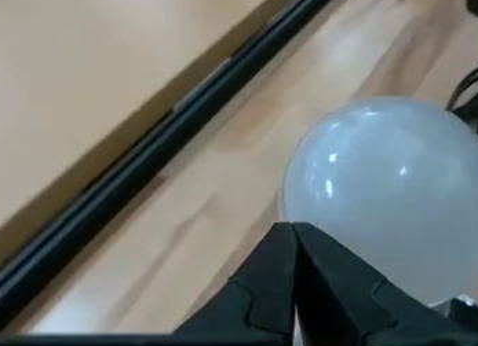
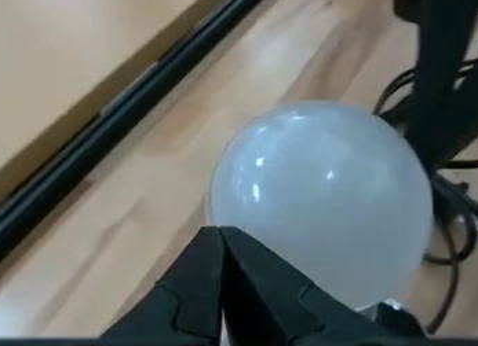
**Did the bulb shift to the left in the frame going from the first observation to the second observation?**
yes

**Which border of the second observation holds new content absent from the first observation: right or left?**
right

